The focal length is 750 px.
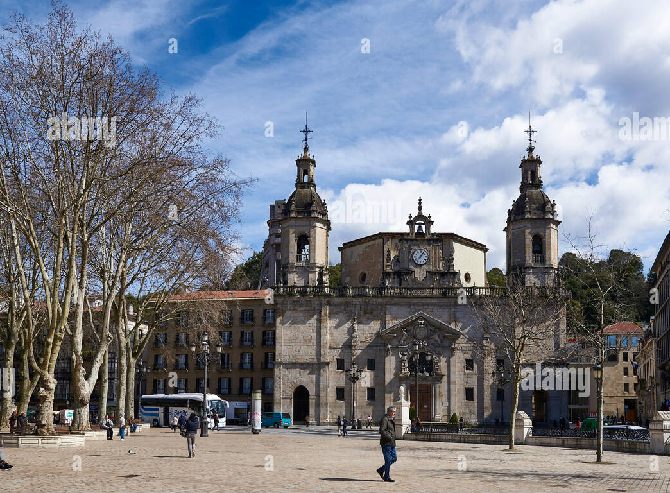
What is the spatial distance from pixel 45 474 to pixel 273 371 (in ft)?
194

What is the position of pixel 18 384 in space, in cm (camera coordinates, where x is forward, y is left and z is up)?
(7291, 3028, -1318)

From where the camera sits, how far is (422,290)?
209 feet

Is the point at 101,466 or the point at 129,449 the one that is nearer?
the point at 101,466

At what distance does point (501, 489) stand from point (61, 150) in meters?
20.0

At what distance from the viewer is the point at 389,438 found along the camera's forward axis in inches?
626

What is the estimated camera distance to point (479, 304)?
62.4m

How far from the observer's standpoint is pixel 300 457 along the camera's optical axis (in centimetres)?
2493

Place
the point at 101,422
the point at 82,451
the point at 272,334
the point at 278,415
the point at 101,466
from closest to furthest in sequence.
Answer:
the point at 101,466, the point at 82,451, the point at 101,422, the point at 278,415, the point at 272,334

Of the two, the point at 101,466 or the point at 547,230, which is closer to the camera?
the point at 101,466

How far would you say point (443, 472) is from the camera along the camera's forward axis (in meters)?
19.1

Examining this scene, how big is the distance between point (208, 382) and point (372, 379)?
74.7ft

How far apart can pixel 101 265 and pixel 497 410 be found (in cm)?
3677

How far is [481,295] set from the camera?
2464 inches

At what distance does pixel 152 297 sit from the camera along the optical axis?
222 ft

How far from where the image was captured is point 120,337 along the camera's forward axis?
40640mm

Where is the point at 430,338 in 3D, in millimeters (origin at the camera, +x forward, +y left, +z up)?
(61788, -7923, -7652)

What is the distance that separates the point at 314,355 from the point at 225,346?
1786 centimetres

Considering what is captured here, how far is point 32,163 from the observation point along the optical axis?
2684 cm

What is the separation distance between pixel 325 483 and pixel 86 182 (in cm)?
1547

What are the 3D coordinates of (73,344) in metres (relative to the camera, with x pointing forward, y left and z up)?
(29.65, 10.20, -3.82)

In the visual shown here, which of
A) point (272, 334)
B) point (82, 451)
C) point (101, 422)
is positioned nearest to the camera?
point (82, 451)

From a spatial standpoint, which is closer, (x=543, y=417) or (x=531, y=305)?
(x=531, y=305)
